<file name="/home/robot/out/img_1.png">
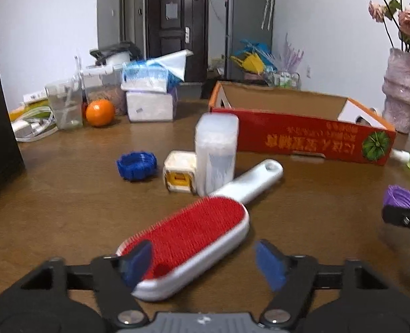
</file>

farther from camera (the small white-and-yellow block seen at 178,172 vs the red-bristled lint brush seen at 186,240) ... small white-and-yellow block
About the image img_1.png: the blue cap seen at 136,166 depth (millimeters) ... 334
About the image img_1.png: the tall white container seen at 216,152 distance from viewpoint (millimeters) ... 253
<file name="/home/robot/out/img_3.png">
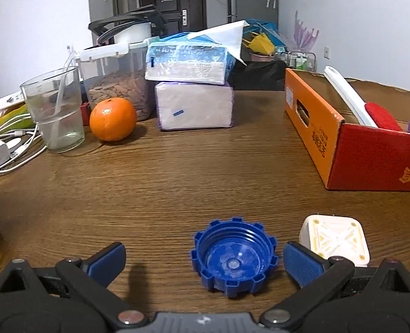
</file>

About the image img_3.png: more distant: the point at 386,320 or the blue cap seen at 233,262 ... blue cap seen at 233,262
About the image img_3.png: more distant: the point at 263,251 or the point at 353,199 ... point at 353,199
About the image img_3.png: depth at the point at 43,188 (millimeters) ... 241
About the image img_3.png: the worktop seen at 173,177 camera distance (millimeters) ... 251
